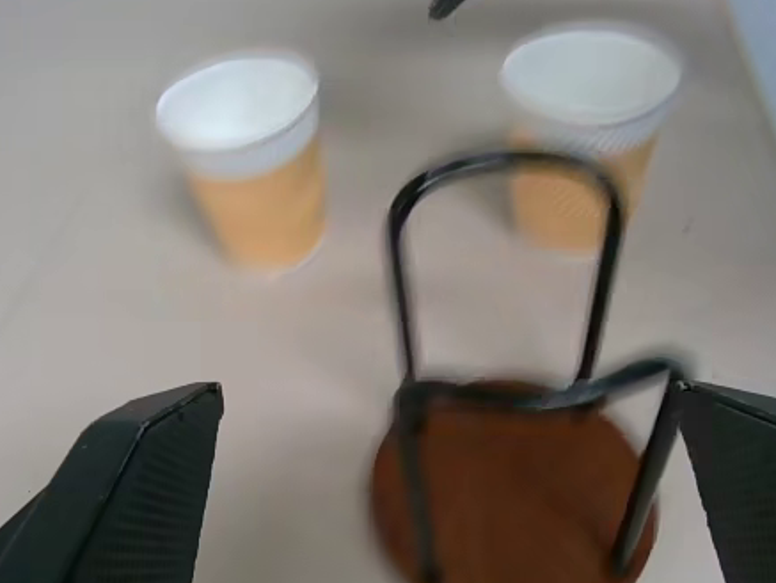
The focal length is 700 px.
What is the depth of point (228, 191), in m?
0.31
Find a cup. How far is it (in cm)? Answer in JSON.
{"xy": [238, 119], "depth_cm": 32.3}
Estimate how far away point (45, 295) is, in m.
0.36
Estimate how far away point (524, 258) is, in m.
0.34
